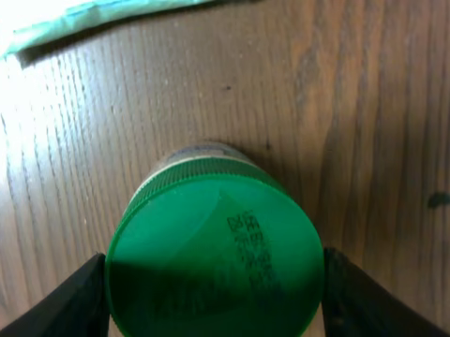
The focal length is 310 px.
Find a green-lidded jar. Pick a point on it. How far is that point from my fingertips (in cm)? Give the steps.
Where the fingertips would meet: at (208, 278), depth ≈ 9.5 cm
Green-lidded jar: at (215, 262), depth ≈ 8.2 cm
Forward = object depth - fingertip depth = 8.2 - 9.5 = -1.3 cm
Right of the fingertips ≈ 0.2 cm
Down from the fingertips ≈ -0.9 cm
Distance = √(forward² + right² + down²) = √((-1.3)² + 0.2² + (-0.9)²) = 1.6 cm
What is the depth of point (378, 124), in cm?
16.8
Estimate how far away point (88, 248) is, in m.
0.173
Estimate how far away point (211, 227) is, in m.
0.080
